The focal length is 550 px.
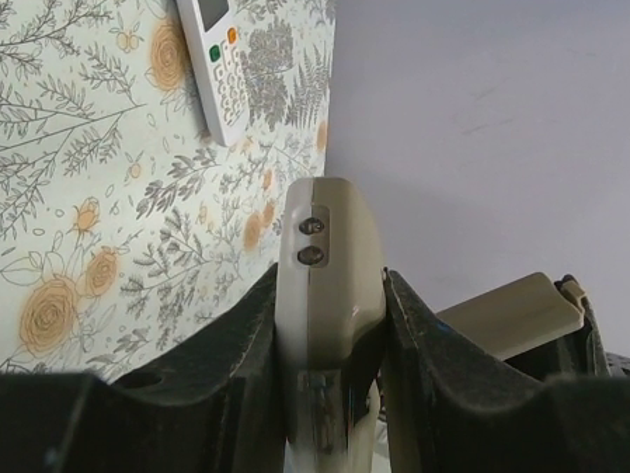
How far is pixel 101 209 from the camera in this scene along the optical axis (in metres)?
0.318

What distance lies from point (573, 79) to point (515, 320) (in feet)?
1.983

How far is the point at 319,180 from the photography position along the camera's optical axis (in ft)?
0.407

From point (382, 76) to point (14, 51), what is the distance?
54.7cm

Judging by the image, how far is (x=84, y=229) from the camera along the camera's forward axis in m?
0.307

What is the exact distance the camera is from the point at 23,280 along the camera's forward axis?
0.272m

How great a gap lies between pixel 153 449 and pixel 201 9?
0.333m

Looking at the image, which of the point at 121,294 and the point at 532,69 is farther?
the point at 532,69

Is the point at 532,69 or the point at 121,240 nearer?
the point at 121,240

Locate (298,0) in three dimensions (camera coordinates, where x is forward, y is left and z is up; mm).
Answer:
(542, 17, 237)

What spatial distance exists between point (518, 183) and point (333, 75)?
0.288 m

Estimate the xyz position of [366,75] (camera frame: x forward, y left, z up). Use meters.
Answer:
(0.729, -0.070, 0.217)

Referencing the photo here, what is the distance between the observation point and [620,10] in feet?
1.992

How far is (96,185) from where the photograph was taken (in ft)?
1.015

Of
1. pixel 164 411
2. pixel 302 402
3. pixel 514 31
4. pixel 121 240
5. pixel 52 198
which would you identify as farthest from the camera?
pixel 514 31

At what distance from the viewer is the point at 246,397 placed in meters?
0.075

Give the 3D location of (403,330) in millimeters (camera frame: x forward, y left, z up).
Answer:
(98, -16, -17)

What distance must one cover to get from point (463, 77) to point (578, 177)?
19.7 cm

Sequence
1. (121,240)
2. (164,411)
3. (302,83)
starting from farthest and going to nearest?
(302,83)
(121,240)
(164,411)

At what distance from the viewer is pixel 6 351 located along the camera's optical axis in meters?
0.270

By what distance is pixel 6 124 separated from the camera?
9.61 inches

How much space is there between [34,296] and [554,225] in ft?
2.098

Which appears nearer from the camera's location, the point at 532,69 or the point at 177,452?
the point at 177,452
